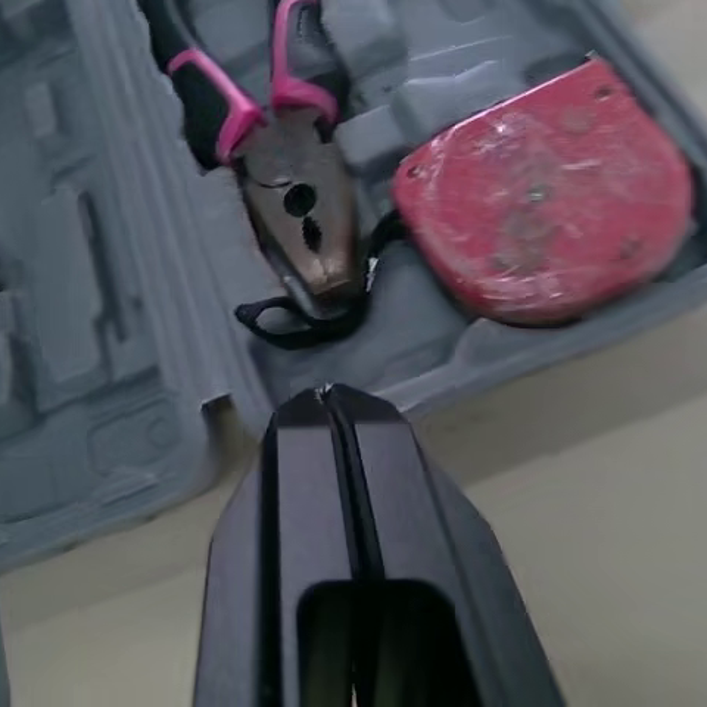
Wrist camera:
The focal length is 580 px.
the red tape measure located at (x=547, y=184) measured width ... 0.05 m
